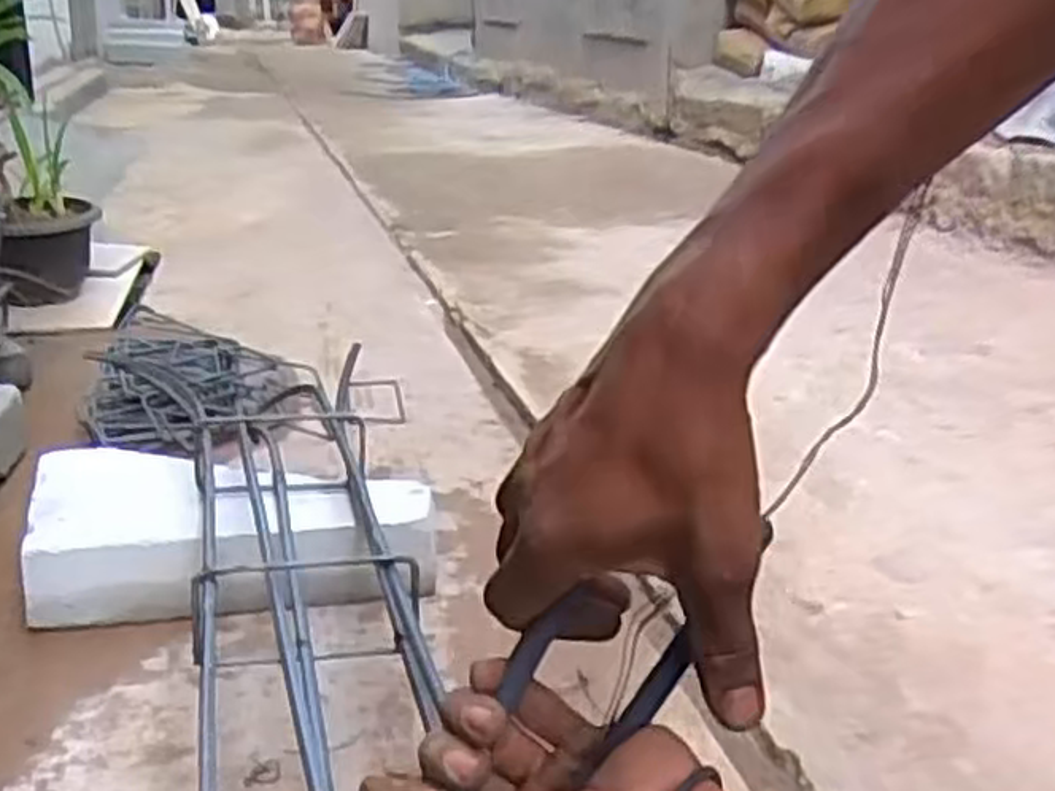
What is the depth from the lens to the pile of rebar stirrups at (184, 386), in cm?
136.3
